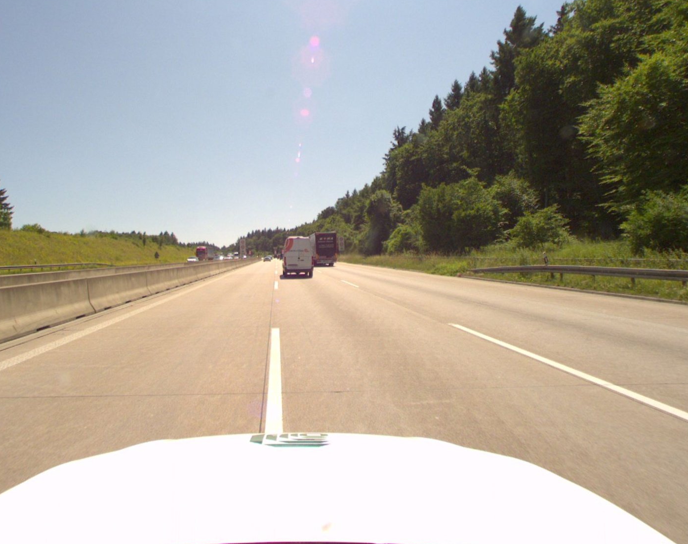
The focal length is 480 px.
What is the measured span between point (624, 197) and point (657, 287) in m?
17.4

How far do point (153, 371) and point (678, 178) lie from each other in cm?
2691

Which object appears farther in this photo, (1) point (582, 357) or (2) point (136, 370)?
(1) point (582, 357)

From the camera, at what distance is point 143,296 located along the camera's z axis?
1769 cm

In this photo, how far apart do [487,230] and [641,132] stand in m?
13.3

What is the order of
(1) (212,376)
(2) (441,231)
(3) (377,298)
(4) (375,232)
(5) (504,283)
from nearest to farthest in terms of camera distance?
(1) (212,376), (3) (377,298), (5) (504,283), (2) (441,231), (4) (375,232)

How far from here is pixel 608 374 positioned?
6.26 metres

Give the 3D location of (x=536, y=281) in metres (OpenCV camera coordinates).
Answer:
(8.03, 0.35, 21.80)

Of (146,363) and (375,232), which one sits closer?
(146,363)

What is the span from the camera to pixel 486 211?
3997 centimetres

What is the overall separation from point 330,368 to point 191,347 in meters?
2.76

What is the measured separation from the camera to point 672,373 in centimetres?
636

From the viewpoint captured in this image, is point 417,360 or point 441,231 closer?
point 417,360

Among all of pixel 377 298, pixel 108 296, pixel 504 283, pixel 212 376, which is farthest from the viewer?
pixel 504 283

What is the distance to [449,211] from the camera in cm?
4377

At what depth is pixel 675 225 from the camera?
66.6ft

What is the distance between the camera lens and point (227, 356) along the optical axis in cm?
706

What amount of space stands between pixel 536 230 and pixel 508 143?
161ft

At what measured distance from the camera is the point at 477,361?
6.88 m

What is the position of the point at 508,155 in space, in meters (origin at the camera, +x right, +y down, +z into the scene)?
(26.30, -19.04, 82.23)

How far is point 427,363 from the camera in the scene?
6.68 meters

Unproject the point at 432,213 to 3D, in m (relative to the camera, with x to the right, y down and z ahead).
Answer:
(7.53, -5.14, 43.59)

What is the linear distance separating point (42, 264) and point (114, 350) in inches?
2251
